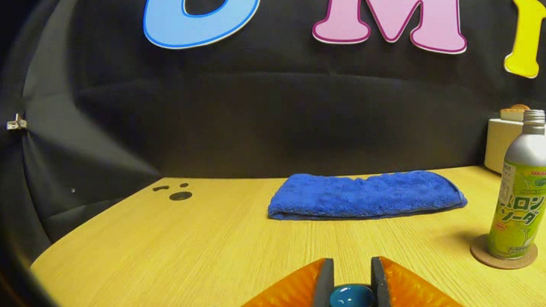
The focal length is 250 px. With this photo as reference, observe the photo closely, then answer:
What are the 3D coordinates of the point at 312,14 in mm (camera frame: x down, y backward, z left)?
(-340, -455, -59)

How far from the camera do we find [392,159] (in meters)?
0.56

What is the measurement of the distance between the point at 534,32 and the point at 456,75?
15.08 inches

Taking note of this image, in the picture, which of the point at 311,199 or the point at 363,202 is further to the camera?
the point at 311,199

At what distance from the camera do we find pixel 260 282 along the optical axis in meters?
0.24

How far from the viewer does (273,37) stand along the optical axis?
48.5 centimetres

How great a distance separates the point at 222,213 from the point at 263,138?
0.727ft

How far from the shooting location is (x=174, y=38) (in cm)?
48.8

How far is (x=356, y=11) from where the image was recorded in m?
0.44

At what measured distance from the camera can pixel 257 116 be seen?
563 millimetres

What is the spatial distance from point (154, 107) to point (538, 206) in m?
0.75

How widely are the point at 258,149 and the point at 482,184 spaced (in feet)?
1.83

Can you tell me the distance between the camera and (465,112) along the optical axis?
0.48 m

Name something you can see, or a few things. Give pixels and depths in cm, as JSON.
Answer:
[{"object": "folded blue towel", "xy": [364, 193], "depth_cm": 43.1}, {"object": "teal teacup lid", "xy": [351, 301], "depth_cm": 9.7}, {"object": "wooden table", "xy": [187, 258], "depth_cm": 29.7}]

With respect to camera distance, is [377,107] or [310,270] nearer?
[310,270]

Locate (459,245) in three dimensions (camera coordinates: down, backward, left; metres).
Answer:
(0.145, -0.233, -0.232)

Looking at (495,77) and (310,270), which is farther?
(495,77)

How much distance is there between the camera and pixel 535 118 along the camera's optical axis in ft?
0.45
